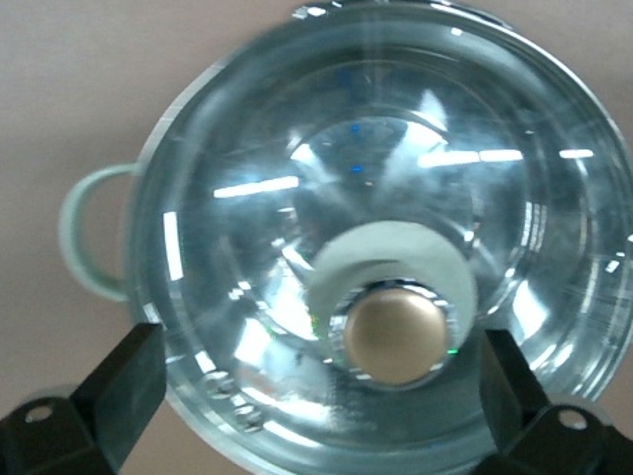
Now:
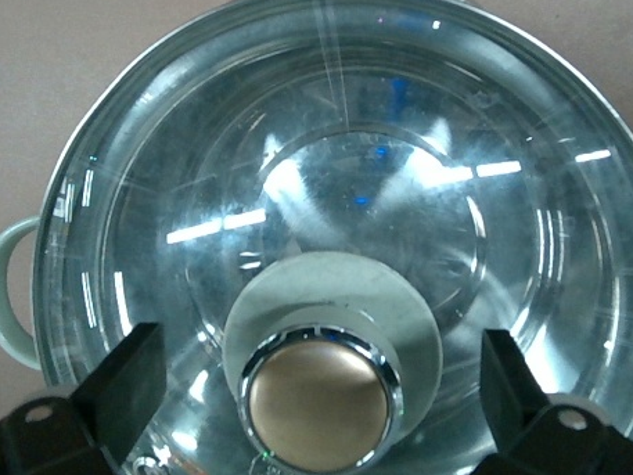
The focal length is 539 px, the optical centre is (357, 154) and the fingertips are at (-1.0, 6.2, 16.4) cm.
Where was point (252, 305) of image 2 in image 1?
[336, 260]
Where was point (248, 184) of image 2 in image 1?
[286, 153]
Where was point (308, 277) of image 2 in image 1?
[380, 240]
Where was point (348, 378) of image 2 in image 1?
[419, 318]
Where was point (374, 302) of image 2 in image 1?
[431, 263]
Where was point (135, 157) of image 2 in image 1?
[209, 130]
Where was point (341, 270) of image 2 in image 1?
[405, 236]
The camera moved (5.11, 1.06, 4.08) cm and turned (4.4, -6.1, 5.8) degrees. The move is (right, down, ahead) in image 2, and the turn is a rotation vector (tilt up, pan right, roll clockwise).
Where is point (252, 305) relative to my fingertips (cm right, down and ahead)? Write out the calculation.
Same point in image 1: (336, 260)
Lens distortion: small
With the camera's turn undone = (336, 260) rotated by (-4.4, 6.1, -5.8) degrees = (407, 303)
Shift in x = 407 − 252 = 155 px
Pixels from centre = 407 − 357 = 50 px
Depth = (focal length × move right − pixels from centre × move ahead) / shift = (539 × 5.11 − 50 × 4.08) / 155 = (2754.29 − 204) / 155 = 2550.29 / 155 = 16.5 cm
Right of the camera = (x − centre x) × depth / focal length = (252 − 357) × 16.5 / 539 = -3.2 cm
Down from the camera = (y − centre y) × depth / focal length = (305 − 154) × 16.5 / 539 = 4.6 cm
Offset = (right, down, depth) − fingertips = (-3.2, 4.6, 16.5) − (-1.0, 6.2, 16.4) = (-2.2, -1.6, 0.1) cm
Would the fingertips close on that exact spot? maybe
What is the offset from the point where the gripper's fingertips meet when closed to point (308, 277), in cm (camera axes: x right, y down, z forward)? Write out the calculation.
Same point in image 1: (380, 240)
Lens distortion: small
With the camera's turn undone = (380, 240) rotated by (-4.4, 6.1, -5.8) degrees = (450, 278)
Shift in x = 450 − 308 = 142 px
Pixels from centre = 450 − 357 = 93 px
Depth = (focal length × move right − pixels from centre × move ahead) / shift = (539 × 5.11 − 93 × 4.08) / 142 = (2754.29 − 379.44) / 142 = 2374.85 / 142 = 16.7 cm
Right of the camera = (x − centre x) × depth / focal length = (308 − 357) × 16.7 / 539 = -1.5 cm
Down from the camera = (y − centre y) × depth / focal length = (277 − 154) × 16.7 / 539 = 3.8 cm
Offset = (right, down, depth) − fingertips = (-1.5, 3.8, 16.7) − (-1.0, 6.2, 16.4) = (-0.5, -2.4, 0.3) cm
Would the fingertips close on that exact spot? no
